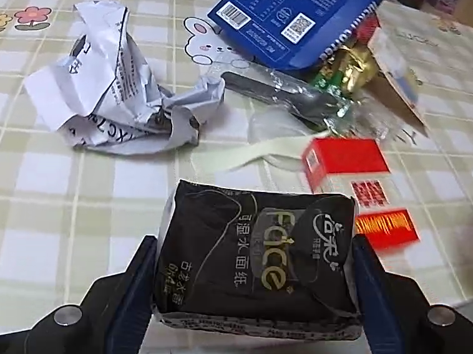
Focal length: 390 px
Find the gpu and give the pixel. I'd need a view that shows the gpu, and this one doesn't.
At which pixel can you see the gold wrapper, and how far away, in cm? (x=349, y=68), 33 centimeters
Where in the image do you see the red carton, and how far from the camera (in cm)? (x=349, y=164), 26 centimeters
Give the pixel coordinates of the black tissue pack. (x=256, y=258)
